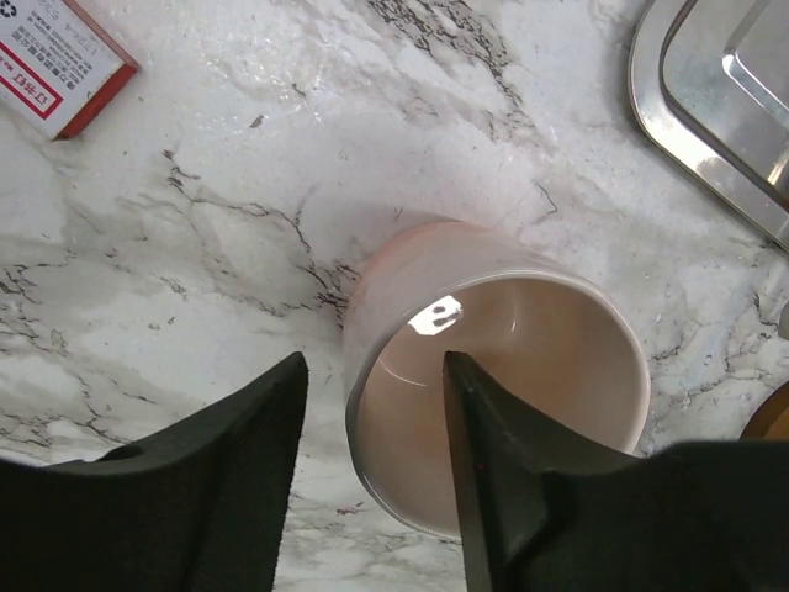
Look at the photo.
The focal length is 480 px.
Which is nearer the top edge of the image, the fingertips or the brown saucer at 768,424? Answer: the fingertips
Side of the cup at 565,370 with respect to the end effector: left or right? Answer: right
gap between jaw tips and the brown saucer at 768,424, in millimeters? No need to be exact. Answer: 241
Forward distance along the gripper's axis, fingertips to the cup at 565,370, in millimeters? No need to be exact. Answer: 12
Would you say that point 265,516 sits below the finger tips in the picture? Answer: yes
